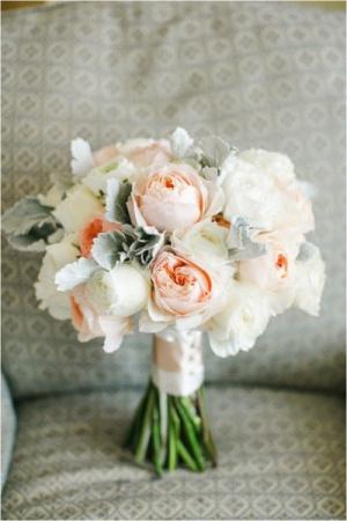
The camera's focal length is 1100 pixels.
Input: camera to the ivory ribbon wrap located at <177, 361> distance pls
Output: 103.5 centimeters
Input: Find the true width of the bundled stem located at <171, 432>.
Output: 8.9 centimeters
Input: Does the ivory ribbon wrap located at <177, 361> measure less than 6 centimeters from side to side?
Output: Yes
Input: To grasp the dusty miller leaf located at <243, 241>, what opening width is needed?
Output: 3.4 centimeters
